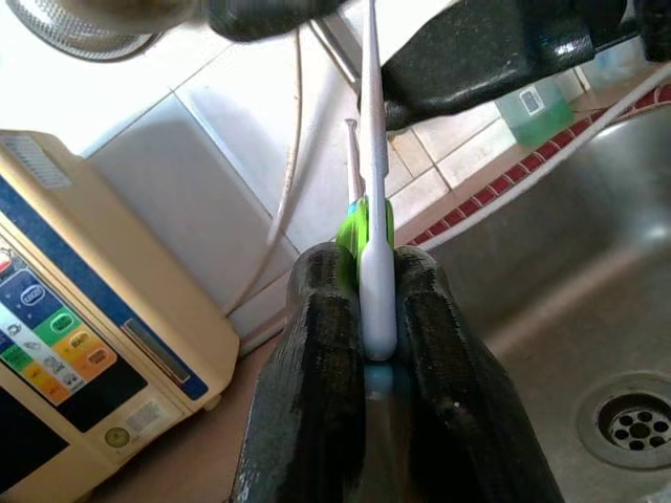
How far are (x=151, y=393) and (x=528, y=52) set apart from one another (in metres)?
0.370

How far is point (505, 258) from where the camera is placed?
43.8cm

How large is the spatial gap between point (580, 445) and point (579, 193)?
237 millimetres

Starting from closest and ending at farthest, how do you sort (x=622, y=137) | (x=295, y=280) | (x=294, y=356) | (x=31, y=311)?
1. (x=294, y=356)
2. (x=295, y=280)
3. (x=31, y=311)
4. (x=622, y=137)

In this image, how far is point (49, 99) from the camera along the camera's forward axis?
463 mm

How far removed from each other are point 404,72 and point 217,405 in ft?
1.218

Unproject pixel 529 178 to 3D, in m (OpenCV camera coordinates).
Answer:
(0.187, -0.070, 0.417)

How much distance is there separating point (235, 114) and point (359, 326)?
456 mm

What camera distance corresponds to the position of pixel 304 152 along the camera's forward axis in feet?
1.607

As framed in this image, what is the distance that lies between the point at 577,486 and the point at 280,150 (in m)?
0.420

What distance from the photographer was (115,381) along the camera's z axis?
35.0 centimetres

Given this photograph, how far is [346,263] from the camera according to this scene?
86 millimetres

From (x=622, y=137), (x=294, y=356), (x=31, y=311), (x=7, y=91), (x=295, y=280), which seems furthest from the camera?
(x=7, y=91)

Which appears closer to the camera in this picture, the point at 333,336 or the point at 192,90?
the point at 333,336

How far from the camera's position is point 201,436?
36.9cm

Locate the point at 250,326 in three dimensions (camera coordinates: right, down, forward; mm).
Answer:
(-113, 97, 529)

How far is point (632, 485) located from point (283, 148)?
1.433 feet

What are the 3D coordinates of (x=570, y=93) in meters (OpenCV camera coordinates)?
(0.273, -0.184, 0.499)

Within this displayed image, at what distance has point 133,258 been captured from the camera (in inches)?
14.74

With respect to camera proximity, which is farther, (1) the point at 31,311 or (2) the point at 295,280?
(1) the point at 31,311

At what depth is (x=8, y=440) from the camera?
1.148 feet

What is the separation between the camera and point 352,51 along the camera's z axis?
46.2 centimetres
